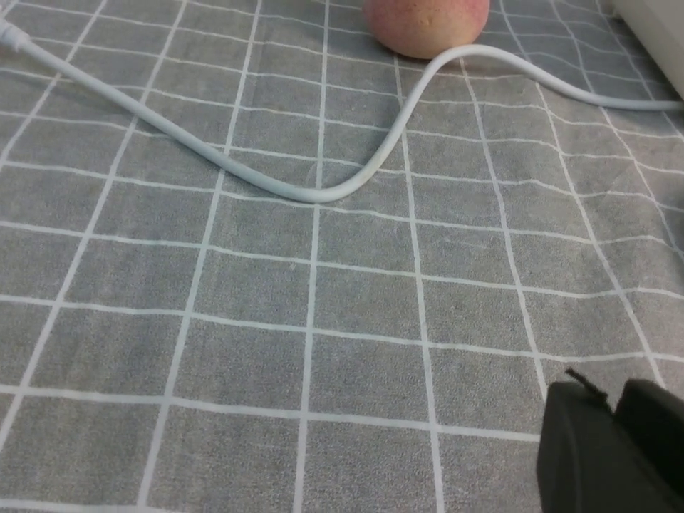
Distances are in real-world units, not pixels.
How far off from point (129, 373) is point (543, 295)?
18.3 centimetres

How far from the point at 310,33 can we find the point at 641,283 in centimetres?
25.7

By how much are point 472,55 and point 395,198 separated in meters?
0.18

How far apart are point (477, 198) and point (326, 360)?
0.468ft

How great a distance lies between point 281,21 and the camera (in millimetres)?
429

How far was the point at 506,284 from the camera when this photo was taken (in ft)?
0.97

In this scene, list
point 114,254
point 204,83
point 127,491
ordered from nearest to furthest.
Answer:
1. point 127,491
2. point 114,254
3. point 204,83

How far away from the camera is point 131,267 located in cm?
25.2

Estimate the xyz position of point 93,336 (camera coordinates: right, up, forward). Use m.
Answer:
(-0.086, -0.028, 0.226)

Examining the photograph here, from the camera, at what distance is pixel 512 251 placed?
1.026ft

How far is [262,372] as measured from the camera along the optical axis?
0.23 meters

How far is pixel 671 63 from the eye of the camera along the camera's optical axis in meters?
0.45

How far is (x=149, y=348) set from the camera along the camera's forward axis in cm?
22.8

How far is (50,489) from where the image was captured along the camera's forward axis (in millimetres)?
187

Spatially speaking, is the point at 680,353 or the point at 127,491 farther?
the point at 680,353

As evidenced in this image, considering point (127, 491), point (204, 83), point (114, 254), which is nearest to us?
point (127, 491)

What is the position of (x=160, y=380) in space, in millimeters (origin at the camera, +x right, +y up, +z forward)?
(-61, -42, 219)

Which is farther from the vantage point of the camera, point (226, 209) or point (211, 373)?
point (226, 209)

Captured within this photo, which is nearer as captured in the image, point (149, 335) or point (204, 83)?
point (149, 335)

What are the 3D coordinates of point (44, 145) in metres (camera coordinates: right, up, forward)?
(-0.132, 0.049, 0.292)

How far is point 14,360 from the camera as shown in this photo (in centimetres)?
21.3

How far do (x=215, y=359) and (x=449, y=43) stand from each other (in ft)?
0.89

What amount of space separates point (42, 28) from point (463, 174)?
245mm
